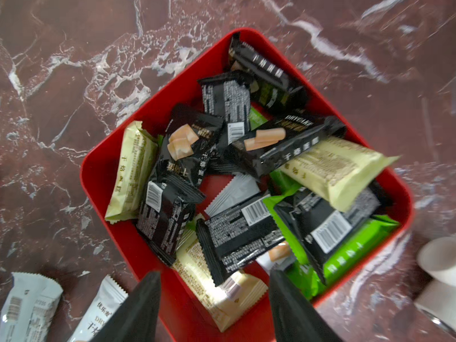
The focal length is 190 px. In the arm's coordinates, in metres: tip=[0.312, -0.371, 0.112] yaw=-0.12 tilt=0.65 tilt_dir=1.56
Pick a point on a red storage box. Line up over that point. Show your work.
Red storage box: pixel (185, 322)
Spot straight below the gripper: (220, 248)
Offset right in the image ≈ -0.029 m
Offset up in the image ≈ -0.053 m
Image right, in the arm's axes = (cos(yaw), sin(yaw)) = (cos(-0.12), sin(-0.12)) = (0.993, -0.120)
Image up, in the arm's axes = (-sin(yaw), cos(yaw)) = (0.120, 0.993)
Move = offset right × image right + offset up × image up = -0.029 × (0.993, -0.120) + (-0.053) × (0.120, 0.993) = (-0.035, -0.049) m
New position = tip + move = (0.312, -0.371) + (-0.035, -0.049) = (0.277, -0.420) m
Distance to move = √((-0.035)² + (-0.049)²) = 0.060 m
Lined up before moving (within 0.02 m)? 0.060 ≥ 0.02, so no
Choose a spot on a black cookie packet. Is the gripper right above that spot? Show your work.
Black cookie packet: pixel (308, 128)
Spot straight below the gripper: (220, 248)
Offset right in the image ≈ 0.066 m
Offset up in the image ≈ 0.084 m
Image right, in the arm's axes = (cos(yaw), sin(yaw)) = (cos(-0.12), sin(-0.12)) = (0.993, -0.120)
Image up, in the arm's axes = (-sin(yaw), cos(yaw)) = (0.120, 0.993)
Move = offset right × image right + offset up × image up = 0.066 × (0.993, -0.120) + 0.084 × (0.120, 0.993) = (0.076, 0.075) m
New position = tip + move = (0.312, -0.371) + (0.076, 0.075) = (0.388, -0.296) m
Distance to move = √(0.076² + 0.075²) = 0.107 m
Lined up (within 0.02 m)? 0.107 ≥ 0.02, so no
